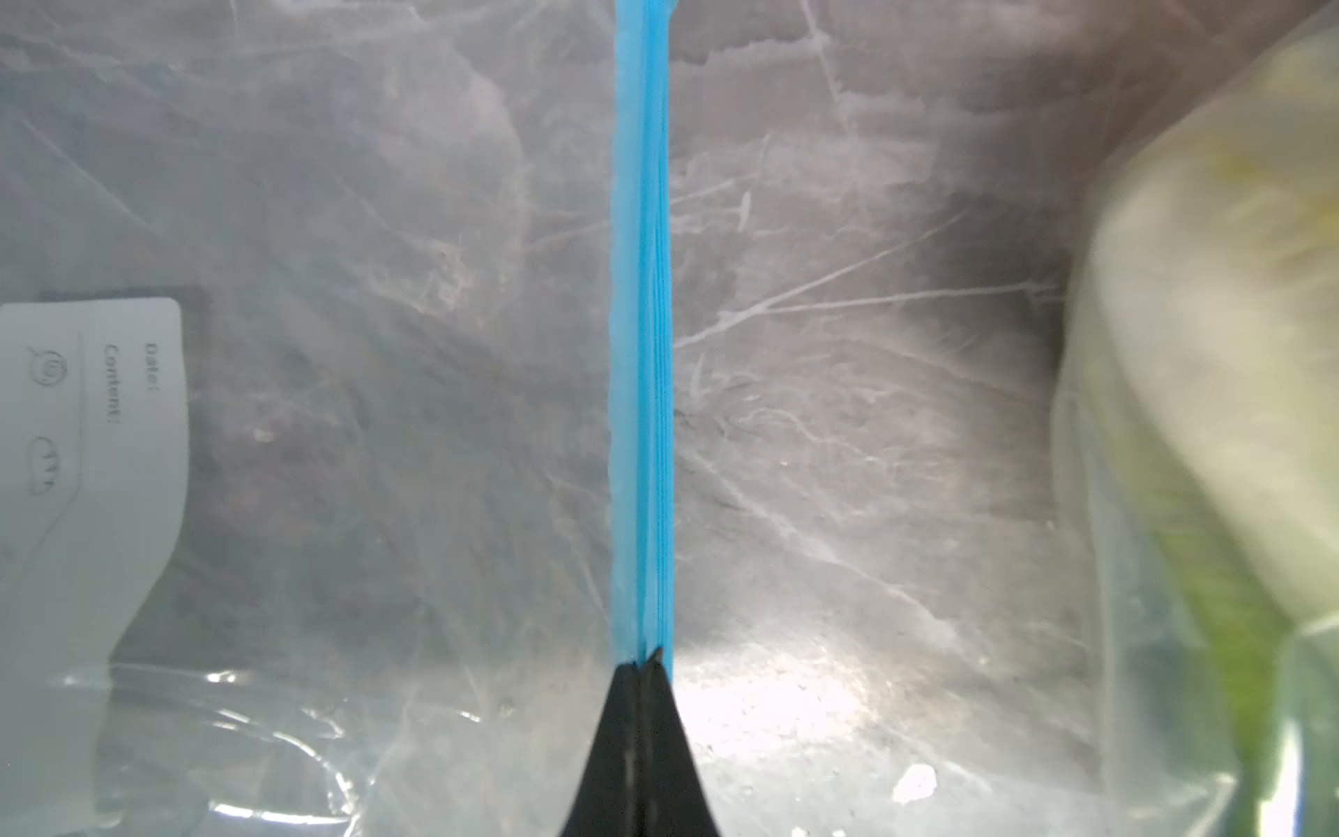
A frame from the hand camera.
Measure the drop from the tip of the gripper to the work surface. 0.040 metres.
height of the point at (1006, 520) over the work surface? 0.000 metres.
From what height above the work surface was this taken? 0.137 metres.
